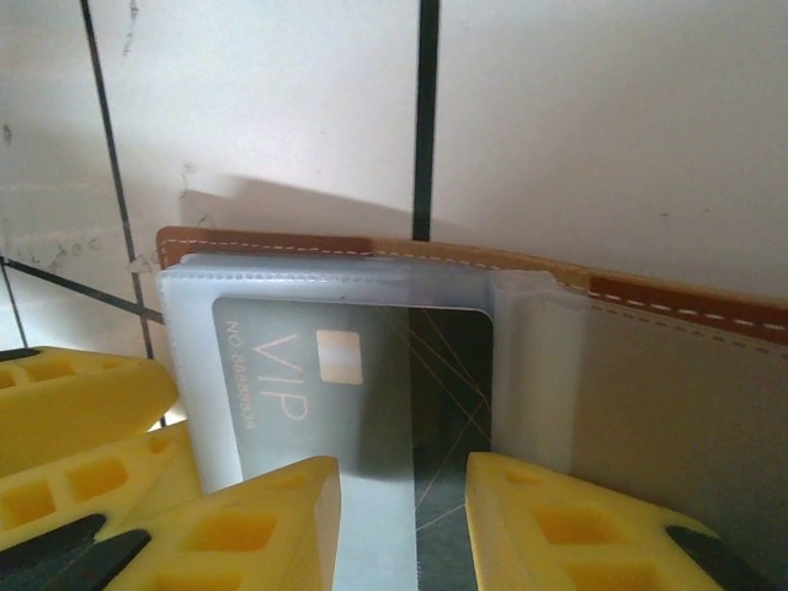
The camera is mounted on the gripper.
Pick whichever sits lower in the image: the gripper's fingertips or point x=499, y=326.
The gripper's fingertips are lower in the image.
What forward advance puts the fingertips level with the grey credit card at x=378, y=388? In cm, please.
0.5 cm ahead.
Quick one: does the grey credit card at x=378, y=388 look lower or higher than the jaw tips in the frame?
The grey credit card at x=378, y=388 is higher in the frame.
